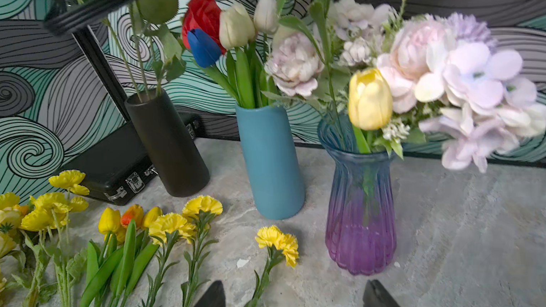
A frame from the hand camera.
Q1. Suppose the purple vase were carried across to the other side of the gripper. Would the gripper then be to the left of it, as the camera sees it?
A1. no

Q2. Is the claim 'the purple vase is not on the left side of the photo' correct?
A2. yes

